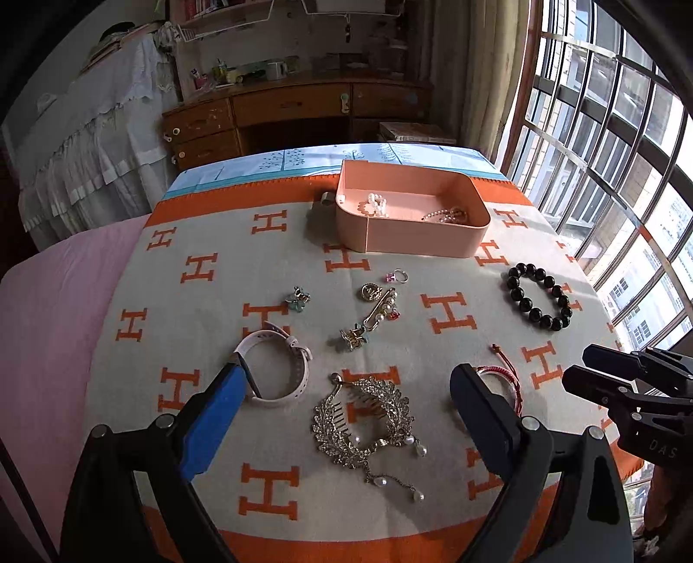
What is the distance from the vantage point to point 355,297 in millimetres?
252

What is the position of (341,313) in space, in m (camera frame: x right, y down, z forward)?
(-0.003, 0.018, 0.242)

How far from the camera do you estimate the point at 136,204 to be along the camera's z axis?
0.98 m

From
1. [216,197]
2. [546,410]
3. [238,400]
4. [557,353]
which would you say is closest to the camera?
[238,400]

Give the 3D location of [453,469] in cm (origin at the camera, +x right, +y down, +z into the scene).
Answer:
(8.2, 13.2, 15.6)

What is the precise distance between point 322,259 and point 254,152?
1.14m

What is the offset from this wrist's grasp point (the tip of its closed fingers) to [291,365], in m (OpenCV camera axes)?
(-0.044, 0.024, 0.081)

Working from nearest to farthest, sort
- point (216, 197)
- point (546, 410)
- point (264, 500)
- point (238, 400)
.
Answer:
point (238, 400), point (264, 500), point (546, 410), point (216, 197)

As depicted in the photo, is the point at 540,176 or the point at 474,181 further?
the point at 540,176

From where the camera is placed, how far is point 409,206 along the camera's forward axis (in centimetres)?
33.6

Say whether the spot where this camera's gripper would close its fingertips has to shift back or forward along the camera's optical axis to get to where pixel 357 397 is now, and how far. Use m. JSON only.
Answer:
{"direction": "forward", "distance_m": 0.065}

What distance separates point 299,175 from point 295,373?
0.32 m

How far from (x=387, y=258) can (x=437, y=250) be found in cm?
5.7

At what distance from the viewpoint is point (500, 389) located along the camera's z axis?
0.629 ft

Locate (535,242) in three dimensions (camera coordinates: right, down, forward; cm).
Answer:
(27.2, -7.3, 30.3)

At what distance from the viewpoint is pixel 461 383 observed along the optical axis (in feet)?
0.32

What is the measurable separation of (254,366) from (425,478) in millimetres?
164

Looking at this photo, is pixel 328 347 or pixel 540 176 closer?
pixel 328 347

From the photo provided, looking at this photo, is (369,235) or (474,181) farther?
(474,181)

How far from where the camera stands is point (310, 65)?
1.07 metres

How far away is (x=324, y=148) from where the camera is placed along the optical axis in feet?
1.53

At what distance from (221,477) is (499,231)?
41.2cm

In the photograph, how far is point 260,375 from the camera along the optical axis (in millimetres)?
206

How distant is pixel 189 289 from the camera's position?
0.854 feet

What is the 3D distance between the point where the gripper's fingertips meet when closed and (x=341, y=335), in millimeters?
82

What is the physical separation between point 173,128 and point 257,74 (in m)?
0.56

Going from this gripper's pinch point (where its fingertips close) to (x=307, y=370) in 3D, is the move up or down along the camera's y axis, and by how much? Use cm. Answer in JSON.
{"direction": "down", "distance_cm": 2.4}
